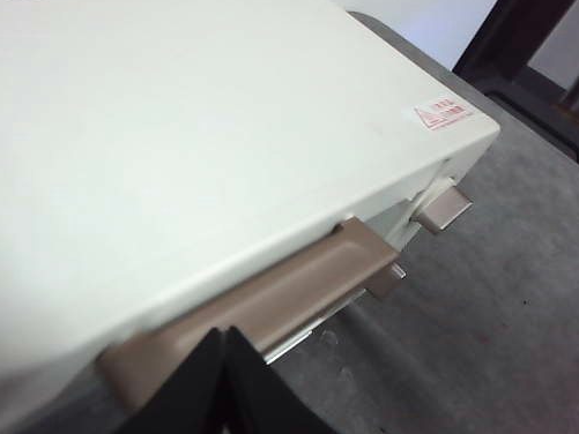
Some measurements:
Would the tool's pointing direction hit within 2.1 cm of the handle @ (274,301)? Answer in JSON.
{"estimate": false}

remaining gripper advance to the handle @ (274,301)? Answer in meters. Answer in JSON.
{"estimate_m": 0.064}

